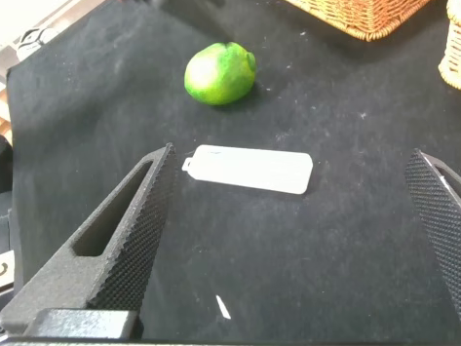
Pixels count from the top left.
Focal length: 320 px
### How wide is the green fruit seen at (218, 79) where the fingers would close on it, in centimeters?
around 7.5 centimetres

